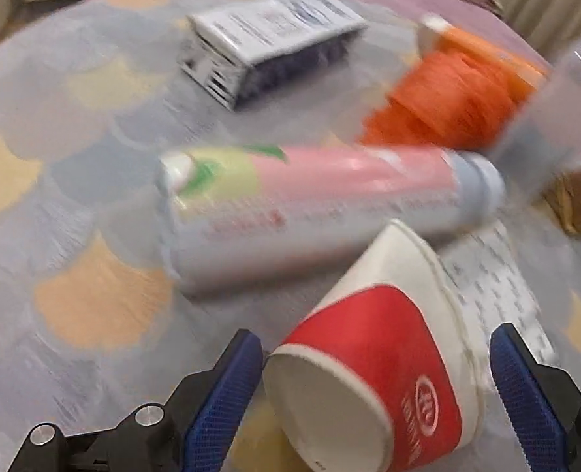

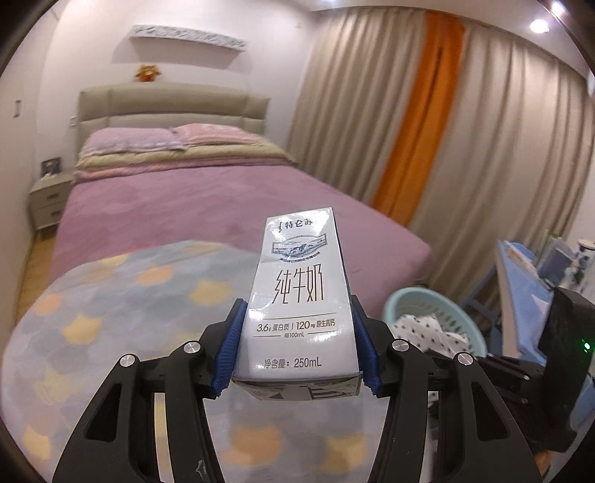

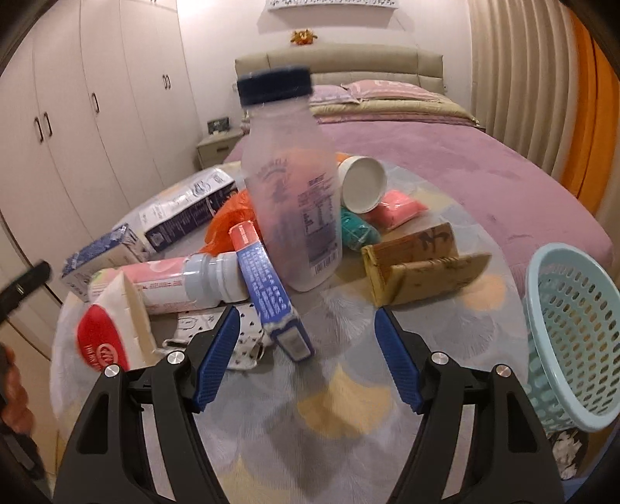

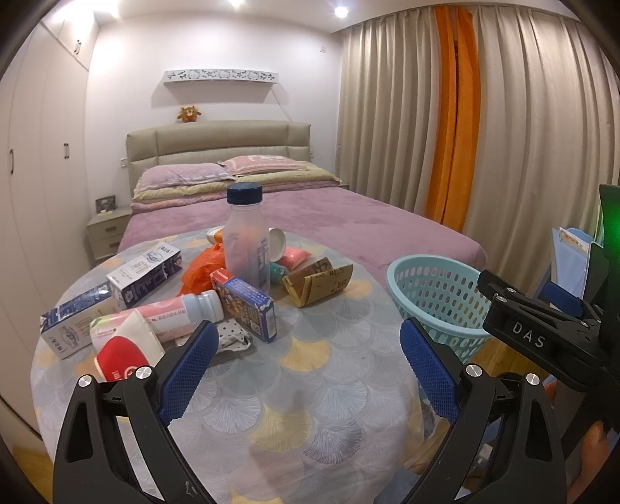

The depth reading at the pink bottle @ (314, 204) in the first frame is 0.14 m.
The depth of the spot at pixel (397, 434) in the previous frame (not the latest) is 0.11 m.
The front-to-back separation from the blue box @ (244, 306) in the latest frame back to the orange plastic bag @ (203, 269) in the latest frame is 0.04 m.
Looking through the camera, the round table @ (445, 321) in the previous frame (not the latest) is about 0.16 m away.
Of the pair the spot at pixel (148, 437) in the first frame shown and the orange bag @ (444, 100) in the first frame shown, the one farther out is the orange bag @ (444, 100) in the first frame shown.
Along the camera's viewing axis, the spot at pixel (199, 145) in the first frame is 0.20 m out.
